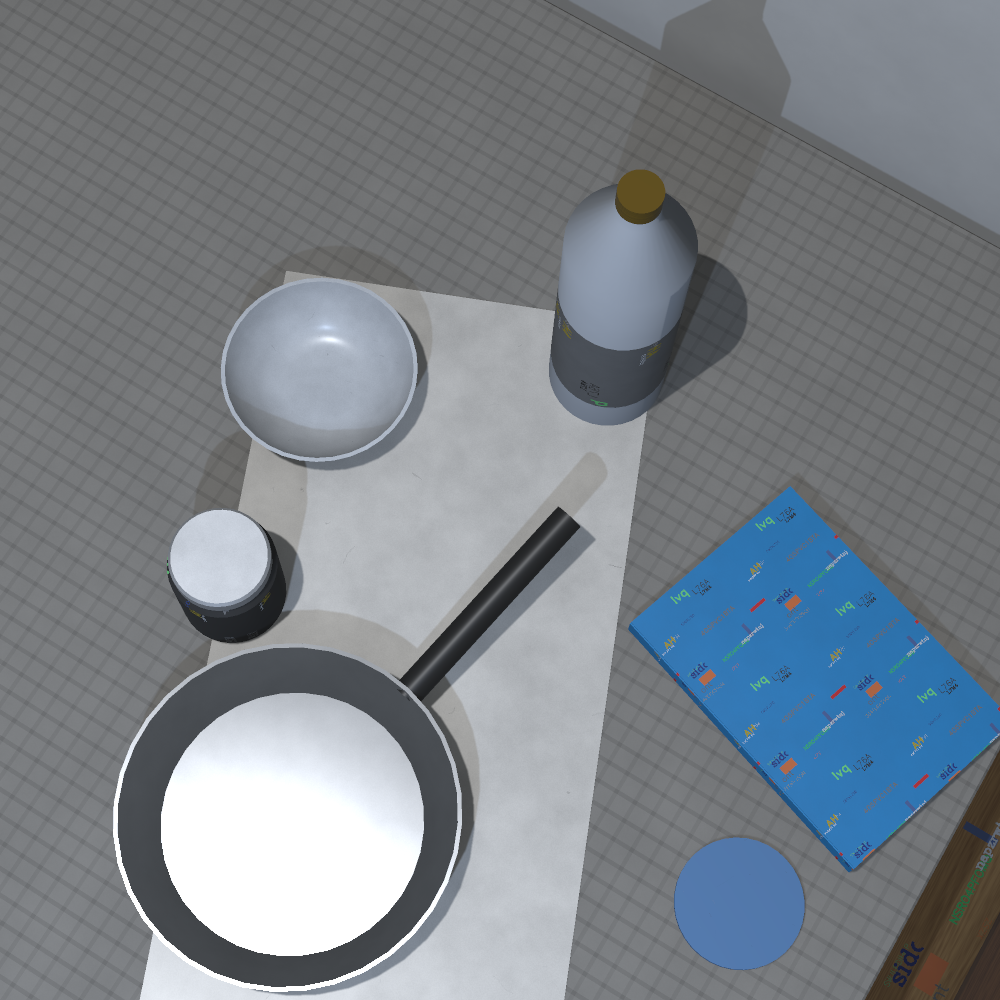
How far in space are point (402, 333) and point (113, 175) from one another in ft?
0.898

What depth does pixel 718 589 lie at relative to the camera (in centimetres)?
149.8

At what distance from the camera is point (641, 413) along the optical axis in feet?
5.090

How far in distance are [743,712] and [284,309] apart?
45.4 cm

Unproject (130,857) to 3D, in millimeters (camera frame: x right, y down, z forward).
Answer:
(-254, 246, 1415)

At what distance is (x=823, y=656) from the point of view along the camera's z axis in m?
1.485

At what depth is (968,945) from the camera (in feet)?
6.869

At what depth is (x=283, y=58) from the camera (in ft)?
5.383

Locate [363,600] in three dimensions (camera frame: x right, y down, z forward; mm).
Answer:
(-100, 74, 1509)

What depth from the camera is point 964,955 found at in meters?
2.091

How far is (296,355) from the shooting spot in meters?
1.561

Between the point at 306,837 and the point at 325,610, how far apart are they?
16.6 cm

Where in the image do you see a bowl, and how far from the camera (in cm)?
[319, 369], 155.8 cm

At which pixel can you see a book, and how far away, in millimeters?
(819,677), 1480 millimeters

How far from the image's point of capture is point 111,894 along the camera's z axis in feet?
4.737

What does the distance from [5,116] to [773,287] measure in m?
0.617

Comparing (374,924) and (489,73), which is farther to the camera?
(489,73)

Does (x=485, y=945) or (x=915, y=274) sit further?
(x=915, y=274)

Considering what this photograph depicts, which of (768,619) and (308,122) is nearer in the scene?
(768,619)
